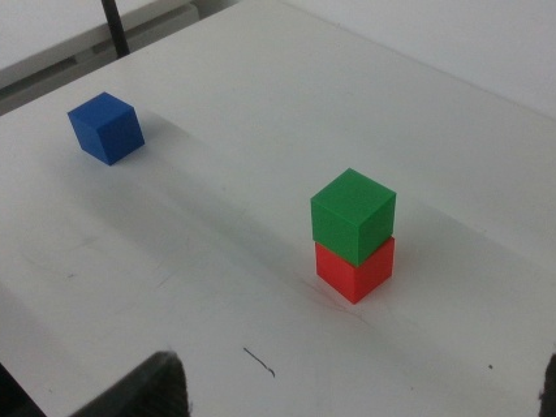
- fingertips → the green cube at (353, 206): 34.7cm
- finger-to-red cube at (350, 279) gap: 38.9cm
